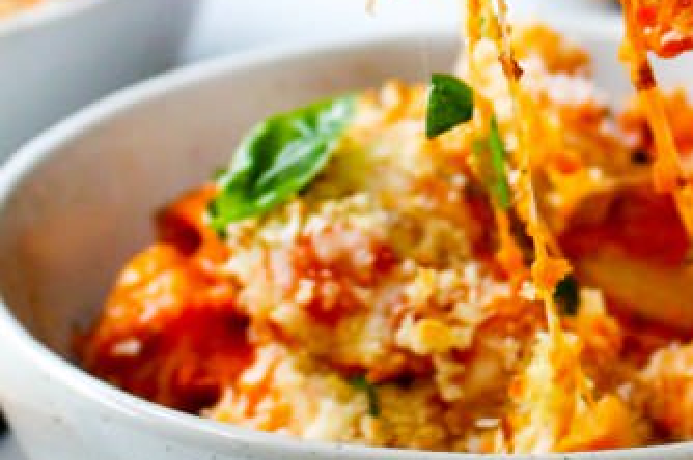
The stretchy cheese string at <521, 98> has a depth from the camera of 460 millimetres.
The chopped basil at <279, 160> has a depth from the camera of 460 millimetres.
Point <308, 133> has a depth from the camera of 463 millimetres.
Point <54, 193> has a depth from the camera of 477 millimetres.
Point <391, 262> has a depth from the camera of 447 millimetres.
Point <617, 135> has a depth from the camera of 488 millimetres.
